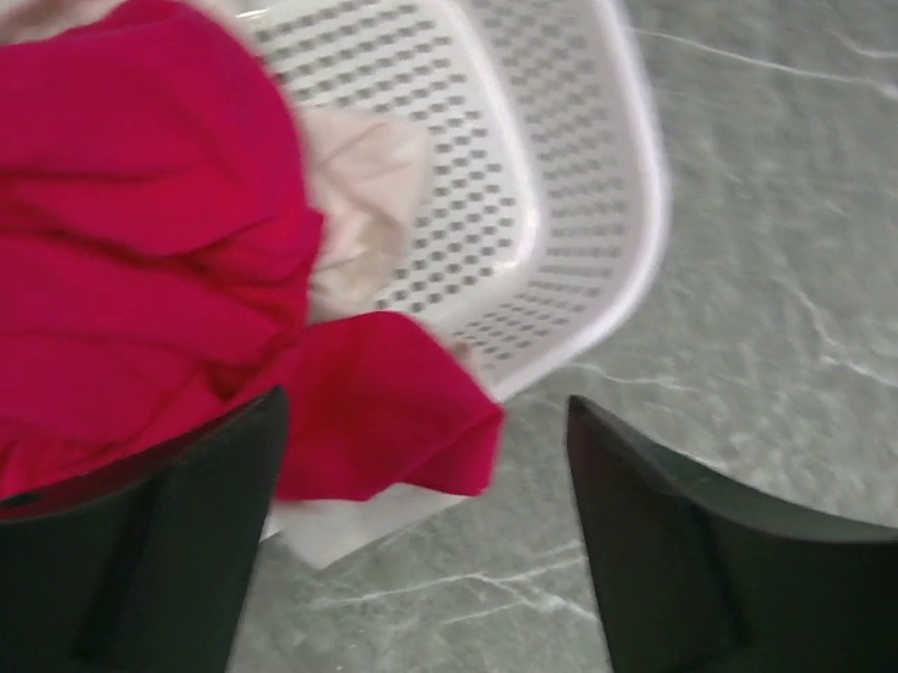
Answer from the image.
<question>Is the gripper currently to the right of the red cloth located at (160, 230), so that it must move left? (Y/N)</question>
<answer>Y</answer>
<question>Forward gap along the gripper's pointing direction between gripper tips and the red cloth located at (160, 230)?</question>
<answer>65 mm</answer>
